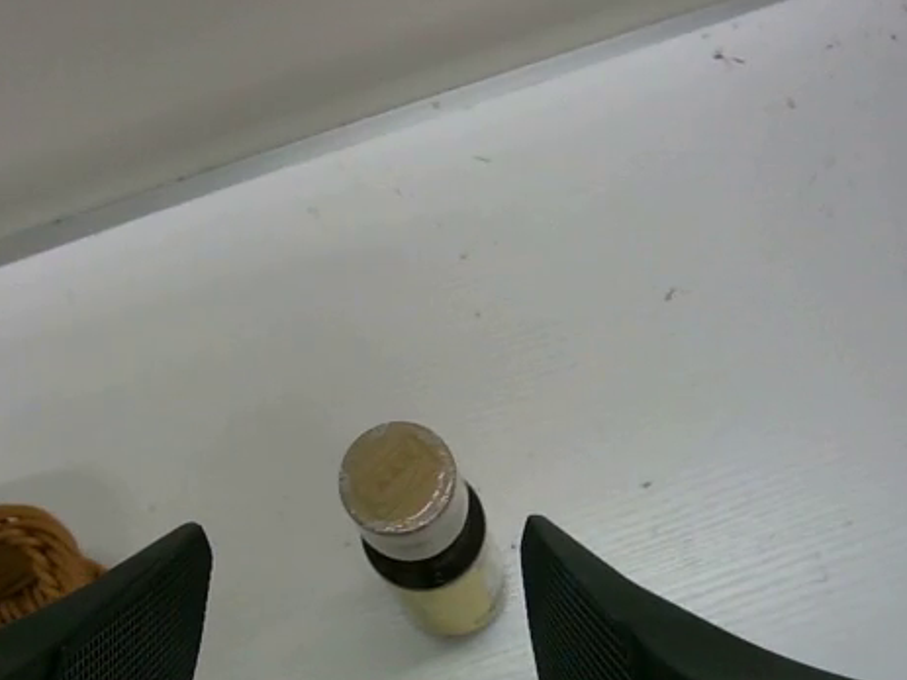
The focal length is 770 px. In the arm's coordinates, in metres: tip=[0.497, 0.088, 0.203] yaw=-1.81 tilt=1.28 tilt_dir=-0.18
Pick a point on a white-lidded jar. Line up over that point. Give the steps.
White-lidded jar: at (406, 494)
Where the gripper would land: (463, 656)
Offset right in the picture ≈ 0.004 m
Offset up in the picture ≈ 0.016 m
Picture right, in the arm's axes = (cos(yaw), sin(yaw)) = (cos(-1.81), sin(-1.81)) = (-0.237, -0.972)
Picture up, in the arm's axes = (-sin(yaw), cos(yaw)) = (0.972, -0.237)
Move = offset right × picture right + offset up × picture up = 0.004 × (-0.237, -0.972) + 0.016 × (0.972, -0.237) = (0.015, -0.008) m
Target = tip + move = (0.497, 0.088) + (0.015, -0.008) = (0.512, 0.080) m
Distance to move = √(0.015² + (-0.008)²) = 0.017 m
Lined up to begin with (within 0.02 m)? 0.017 < 0.02, so yes
